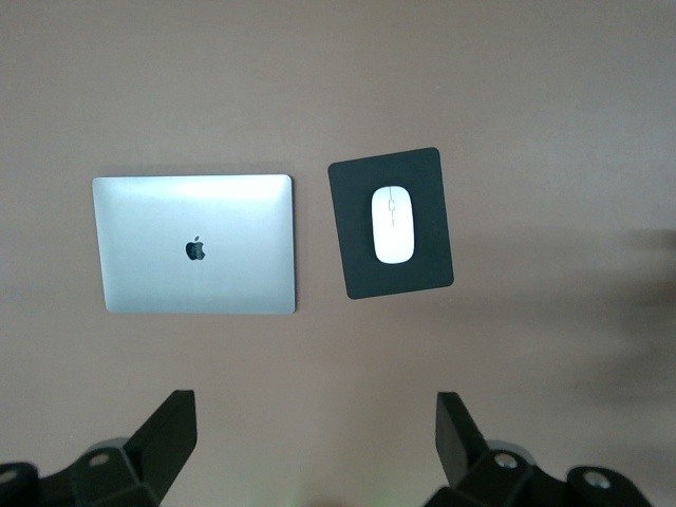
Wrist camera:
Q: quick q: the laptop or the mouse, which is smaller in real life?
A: the mouse
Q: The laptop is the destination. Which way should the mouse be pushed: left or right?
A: left
